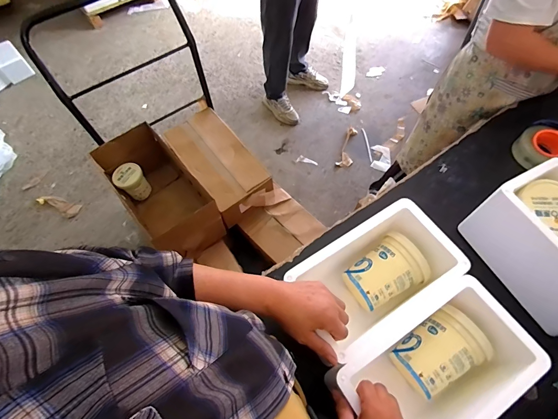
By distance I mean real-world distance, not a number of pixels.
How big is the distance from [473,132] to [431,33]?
5.698 feet

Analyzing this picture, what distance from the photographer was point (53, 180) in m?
1.769

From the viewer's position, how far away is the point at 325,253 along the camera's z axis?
555 mm

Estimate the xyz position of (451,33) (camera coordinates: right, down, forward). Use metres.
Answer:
(1.201, -1.224, 2.205)

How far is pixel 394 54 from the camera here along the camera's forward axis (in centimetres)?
215.7

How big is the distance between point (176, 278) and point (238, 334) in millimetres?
162

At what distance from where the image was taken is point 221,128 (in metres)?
1.338

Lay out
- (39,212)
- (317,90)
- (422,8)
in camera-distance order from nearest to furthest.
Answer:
(39,212) → (317,90) → (422,8)

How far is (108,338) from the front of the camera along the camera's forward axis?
21.7 cm

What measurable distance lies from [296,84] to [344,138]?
527 mm

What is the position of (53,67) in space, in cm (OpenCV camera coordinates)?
(-147.0, -91.9, 206.9)

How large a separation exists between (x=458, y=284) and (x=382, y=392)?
0.213 m

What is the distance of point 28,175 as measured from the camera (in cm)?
177.1

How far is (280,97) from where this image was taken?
1880 mm

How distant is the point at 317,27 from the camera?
229.4 cm

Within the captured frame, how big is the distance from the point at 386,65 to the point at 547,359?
2058 millimetres

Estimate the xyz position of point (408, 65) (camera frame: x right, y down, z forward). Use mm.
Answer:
(866, -958, 2119)

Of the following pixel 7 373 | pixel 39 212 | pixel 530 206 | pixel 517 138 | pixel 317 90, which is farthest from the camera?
pixel 317 90

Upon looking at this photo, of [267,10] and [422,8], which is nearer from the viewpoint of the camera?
[267,10]

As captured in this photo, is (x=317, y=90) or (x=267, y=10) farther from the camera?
(x=317, y=90)

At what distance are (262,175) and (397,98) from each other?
49.92 inches

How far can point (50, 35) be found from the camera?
217.8 cm

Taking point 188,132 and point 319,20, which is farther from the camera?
point 319,20
